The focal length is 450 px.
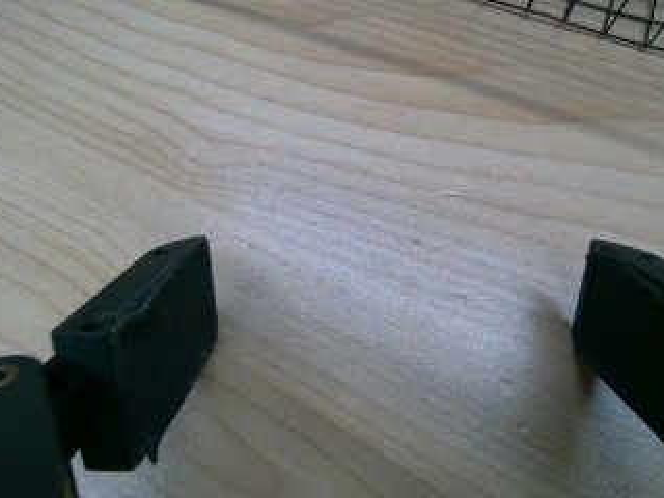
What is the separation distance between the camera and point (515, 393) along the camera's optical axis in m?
0.09

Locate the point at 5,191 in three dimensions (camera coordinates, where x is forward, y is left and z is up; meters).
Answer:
(0.123, 0.085, 0.015)

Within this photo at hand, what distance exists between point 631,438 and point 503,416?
0.03m

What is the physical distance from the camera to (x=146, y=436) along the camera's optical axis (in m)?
0.06

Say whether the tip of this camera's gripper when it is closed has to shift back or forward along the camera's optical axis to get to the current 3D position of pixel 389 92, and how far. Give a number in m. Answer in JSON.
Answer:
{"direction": "forward", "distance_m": 0.021}

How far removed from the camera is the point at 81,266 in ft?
0.37

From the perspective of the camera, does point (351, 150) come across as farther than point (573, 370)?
Yes

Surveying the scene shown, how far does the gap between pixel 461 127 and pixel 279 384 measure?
0.277ft

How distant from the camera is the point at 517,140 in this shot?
123 mm

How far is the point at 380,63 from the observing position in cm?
13.8

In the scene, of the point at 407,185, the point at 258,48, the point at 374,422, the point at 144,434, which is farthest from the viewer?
the point at 258,48

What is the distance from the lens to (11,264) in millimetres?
113

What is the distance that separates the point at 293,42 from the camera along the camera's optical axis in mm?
144

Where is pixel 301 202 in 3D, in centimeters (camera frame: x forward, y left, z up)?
(11.7, 0.7, 1.2)

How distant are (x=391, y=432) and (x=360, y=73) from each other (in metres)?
0.10

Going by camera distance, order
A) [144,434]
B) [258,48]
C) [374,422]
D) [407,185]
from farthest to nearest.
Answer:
1. [258,48]
2. [407,185]
3. [374,422]
4. [144,434]

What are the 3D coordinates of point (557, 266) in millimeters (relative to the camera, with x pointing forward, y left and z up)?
(105, -54, -4)

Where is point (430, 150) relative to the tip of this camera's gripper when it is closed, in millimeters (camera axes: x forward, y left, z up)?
(11, -12, 34)

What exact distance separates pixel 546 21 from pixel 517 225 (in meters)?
0.08

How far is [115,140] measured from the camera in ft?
0.42

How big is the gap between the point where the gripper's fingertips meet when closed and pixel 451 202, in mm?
24

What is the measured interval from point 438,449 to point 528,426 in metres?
0.02

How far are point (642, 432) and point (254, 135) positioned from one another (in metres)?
0.12

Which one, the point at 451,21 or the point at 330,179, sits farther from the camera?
the point at 451,21

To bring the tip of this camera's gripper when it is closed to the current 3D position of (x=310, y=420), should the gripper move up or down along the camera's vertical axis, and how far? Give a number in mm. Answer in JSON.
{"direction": "down", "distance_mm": 29}

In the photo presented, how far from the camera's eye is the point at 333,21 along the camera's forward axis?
0.15 metres
